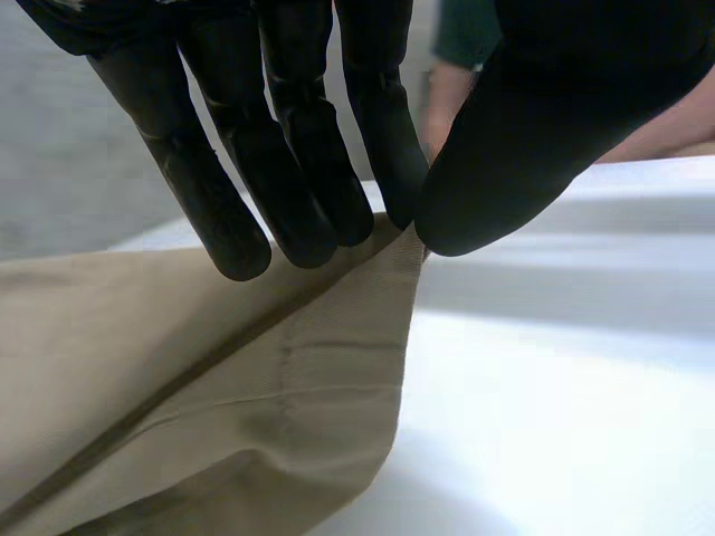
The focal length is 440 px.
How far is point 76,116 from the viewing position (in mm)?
687

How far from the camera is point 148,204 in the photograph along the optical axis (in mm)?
792

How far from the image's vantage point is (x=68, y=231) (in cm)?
68.7

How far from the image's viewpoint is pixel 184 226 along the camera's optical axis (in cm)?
79.2

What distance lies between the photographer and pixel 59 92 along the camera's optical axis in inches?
26.26

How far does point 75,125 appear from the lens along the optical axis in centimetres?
68.7

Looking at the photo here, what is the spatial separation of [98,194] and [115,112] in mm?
145

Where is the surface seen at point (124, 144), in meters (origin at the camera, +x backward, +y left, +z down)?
(-0.751, 0.404, -0.220)

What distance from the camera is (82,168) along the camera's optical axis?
69.7cm

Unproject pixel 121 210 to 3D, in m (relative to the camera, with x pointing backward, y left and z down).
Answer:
(-0.751, 0.409, -0.106)

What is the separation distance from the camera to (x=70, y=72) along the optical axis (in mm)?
678

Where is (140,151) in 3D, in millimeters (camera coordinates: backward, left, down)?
(-774, 388, -214)

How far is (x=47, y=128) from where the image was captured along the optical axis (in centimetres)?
65.6
